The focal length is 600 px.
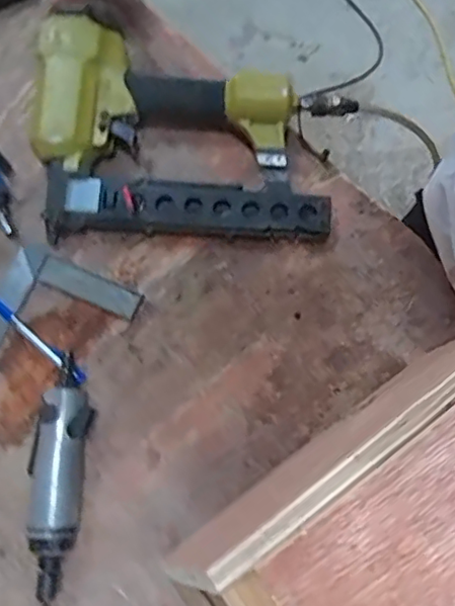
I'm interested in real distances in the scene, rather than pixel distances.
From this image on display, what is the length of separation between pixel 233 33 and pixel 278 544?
1.461 meters

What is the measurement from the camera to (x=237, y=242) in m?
0.608

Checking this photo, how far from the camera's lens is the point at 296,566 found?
0.808ft

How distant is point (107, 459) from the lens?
583mm

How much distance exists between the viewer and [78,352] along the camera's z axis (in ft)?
2.011

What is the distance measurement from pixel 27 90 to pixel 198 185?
233 millimetres

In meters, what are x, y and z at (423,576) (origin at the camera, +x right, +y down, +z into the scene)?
(0.079, 0.110, 0.240)

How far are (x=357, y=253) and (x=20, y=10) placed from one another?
469 millimetres

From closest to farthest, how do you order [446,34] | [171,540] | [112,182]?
[171,540]
[112,182]
[446,34]

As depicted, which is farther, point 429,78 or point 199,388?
point 429,78

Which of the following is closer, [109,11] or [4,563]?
[4,563]

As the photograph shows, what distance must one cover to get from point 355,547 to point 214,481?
0.339m

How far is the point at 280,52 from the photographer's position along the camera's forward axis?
1514 millimetres

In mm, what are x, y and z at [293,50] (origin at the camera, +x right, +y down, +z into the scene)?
(170, -652, 1503)

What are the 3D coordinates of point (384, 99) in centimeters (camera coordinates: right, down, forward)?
(39.3, -50.9, 144.4)

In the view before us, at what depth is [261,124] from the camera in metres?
0.604

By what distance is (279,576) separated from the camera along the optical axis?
0.246 meters

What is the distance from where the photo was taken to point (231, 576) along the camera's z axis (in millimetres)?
259

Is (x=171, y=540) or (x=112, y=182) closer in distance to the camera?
(x=171, y=540)

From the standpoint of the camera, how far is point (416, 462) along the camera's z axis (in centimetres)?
24.8

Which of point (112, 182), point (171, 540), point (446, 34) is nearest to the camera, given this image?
point (171, 540)

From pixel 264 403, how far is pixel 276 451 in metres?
0.047

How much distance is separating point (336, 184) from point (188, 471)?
32.4 centimetres
